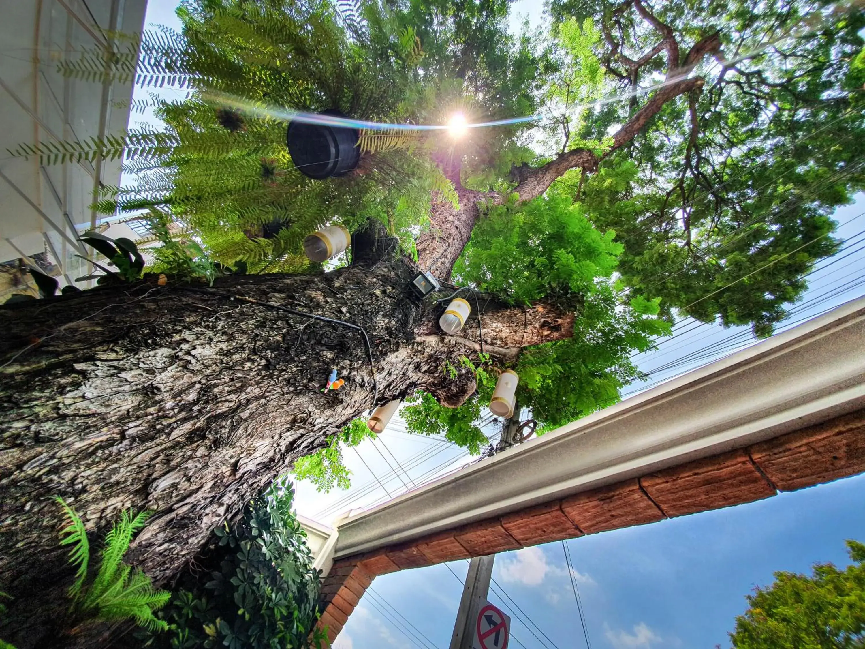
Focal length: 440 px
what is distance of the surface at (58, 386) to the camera The camera is 0.98 meters from the surface at (58, 386).
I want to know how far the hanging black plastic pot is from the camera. Approximately 1.32 meters.
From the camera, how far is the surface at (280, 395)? About 1.33 meters.
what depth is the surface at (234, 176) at That's 1.32 meters.
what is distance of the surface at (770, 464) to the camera That's 1.27 meters.
